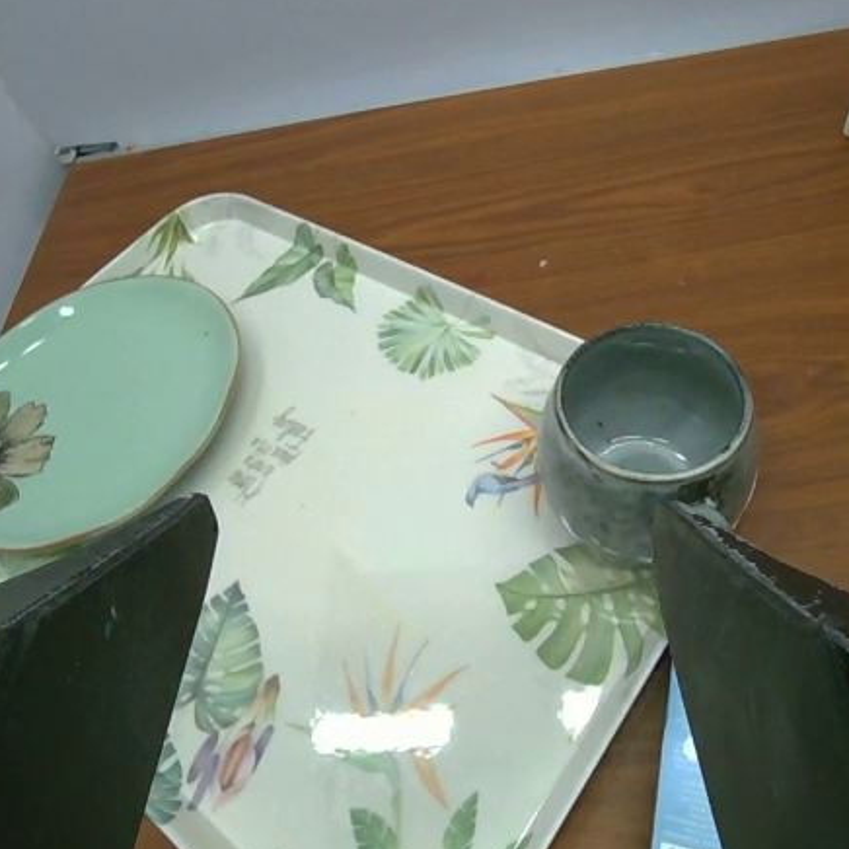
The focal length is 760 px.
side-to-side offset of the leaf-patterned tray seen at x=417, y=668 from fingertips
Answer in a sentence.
In the left-right direction, the leaf-patterned tray seen at x=417, y=668 is displaced from the claw by 0.6 inches to the left.
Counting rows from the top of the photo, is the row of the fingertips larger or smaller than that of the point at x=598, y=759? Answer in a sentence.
The row number is smaller for the fingertips.
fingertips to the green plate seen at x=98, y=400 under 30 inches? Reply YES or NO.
YES
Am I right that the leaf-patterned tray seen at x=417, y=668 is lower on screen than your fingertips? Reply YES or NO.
YES.
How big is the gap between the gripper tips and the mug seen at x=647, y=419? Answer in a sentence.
From the end effector fingertips to the mug seen at x=647, y=419 it is 9.8 inches.
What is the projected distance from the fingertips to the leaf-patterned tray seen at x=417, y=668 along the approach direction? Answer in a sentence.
The approach depth from the fingertips to the leaf-patterned tray seen at x=417, y=668 is about 2.3 inches.
